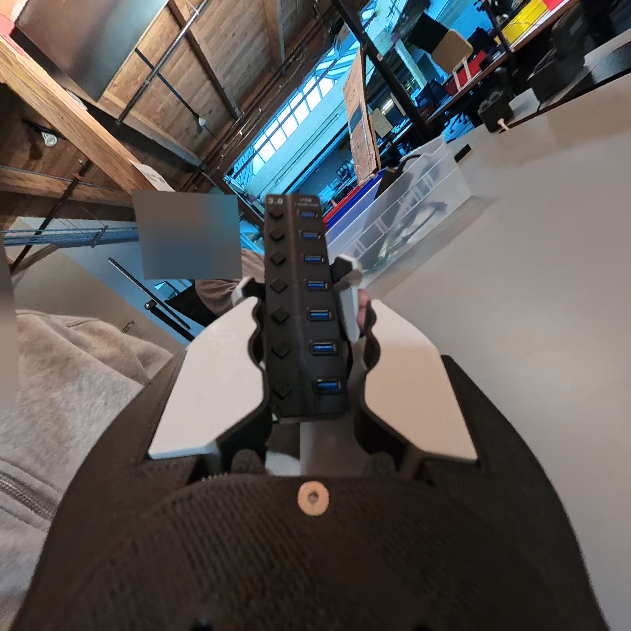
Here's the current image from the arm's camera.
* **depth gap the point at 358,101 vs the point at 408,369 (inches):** 40.7
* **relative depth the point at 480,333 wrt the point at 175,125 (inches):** -164.5
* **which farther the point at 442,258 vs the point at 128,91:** point at 128,91
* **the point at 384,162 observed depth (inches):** 164.5
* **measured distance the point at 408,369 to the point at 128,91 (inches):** 188.4
